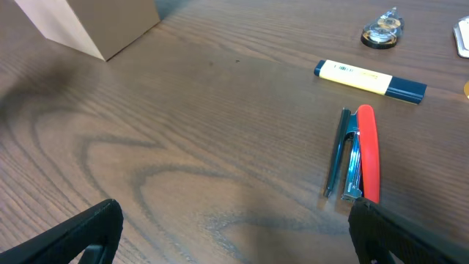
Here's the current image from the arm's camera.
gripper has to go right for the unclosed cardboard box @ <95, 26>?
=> No.
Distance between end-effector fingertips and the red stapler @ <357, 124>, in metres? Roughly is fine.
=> ~0.18 m.
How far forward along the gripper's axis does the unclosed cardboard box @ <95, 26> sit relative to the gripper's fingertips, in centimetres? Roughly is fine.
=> ~31 cm.
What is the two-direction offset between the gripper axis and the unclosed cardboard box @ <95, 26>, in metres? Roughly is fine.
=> Left 0.20 m and up 0.07 m.
